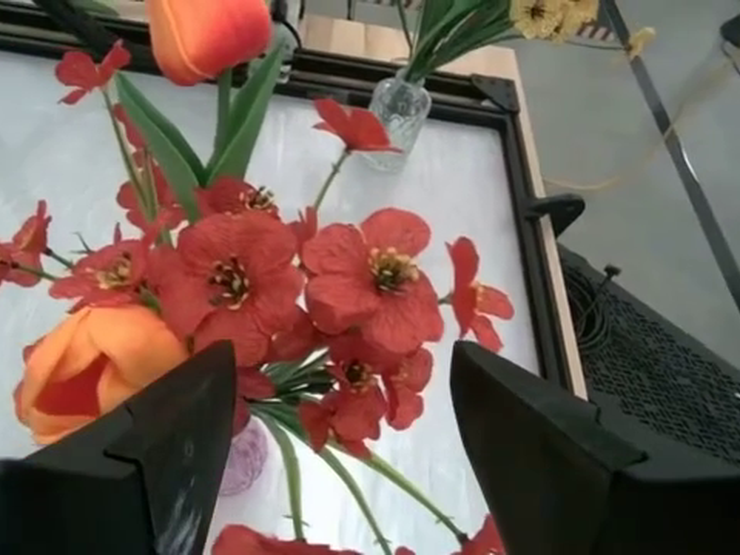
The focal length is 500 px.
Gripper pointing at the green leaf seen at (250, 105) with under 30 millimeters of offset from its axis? nope
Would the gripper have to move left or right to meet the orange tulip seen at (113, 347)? left
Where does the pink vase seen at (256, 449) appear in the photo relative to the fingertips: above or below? below
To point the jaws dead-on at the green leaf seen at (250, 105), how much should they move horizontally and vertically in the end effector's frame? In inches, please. left: 1.1 inches / up: 2.0 inches
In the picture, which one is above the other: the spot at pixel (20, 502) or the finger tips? the finger tips
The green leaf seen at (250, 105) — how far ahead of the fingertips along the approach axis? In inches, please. roughly 3.1 inches
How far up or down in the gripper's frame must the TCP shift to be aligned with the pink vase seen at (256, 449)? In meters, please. down: 0.209 meters
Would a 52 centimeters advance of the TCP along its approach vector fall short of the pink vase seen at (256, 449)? nope
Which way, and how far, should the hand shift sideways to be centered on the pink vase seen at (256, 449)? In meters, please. left: 0.046 meters
